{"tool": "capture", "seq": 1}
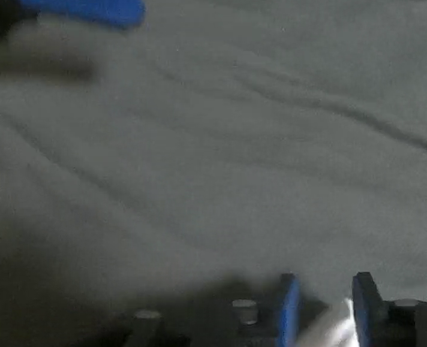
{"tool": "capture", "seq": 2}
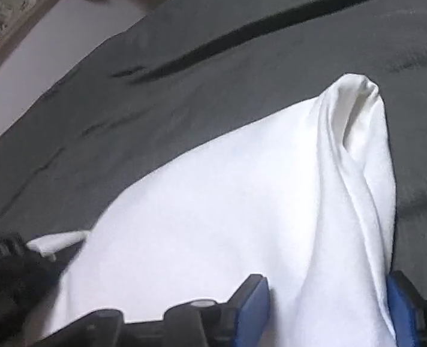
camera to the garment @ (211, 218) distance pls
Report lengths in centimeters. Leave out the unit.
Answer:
20.3
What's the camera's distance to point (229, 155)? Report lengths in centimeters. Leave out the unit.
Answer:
21.8
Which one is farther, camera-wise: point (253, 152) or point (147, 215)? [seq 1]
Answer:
point (253, 152)
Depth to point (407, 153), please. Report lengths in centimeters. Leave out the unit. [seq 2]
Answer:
17.9
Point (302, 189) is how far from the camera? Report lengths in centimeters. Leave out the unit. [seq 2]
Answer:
17.7
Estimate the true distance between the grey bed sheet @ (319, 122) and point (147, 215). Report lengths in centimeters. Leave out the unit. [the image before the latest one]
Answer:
11.5
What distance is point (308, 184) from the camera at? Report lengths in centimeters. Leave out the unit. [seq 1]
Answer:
22.5
